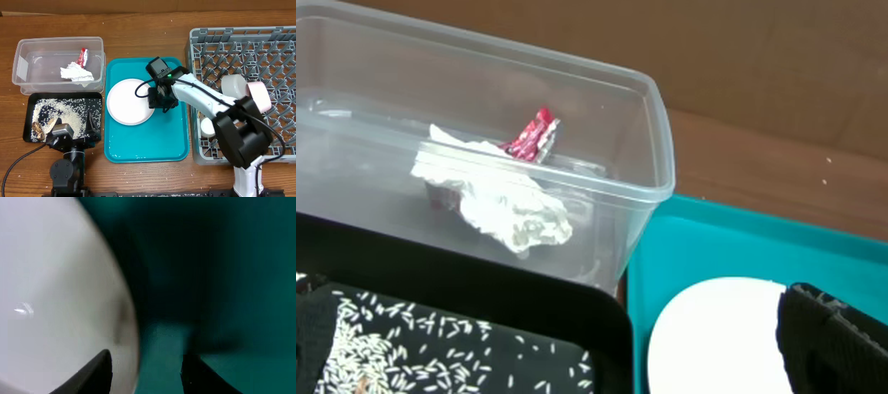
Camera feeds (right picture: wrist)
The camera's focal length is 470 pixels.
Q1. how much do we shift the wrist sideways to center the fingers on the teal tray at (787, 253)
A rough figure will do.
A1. right: 8 inches

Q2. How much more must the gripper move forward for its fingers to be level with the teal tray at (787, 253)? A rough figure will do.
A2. 10 inches

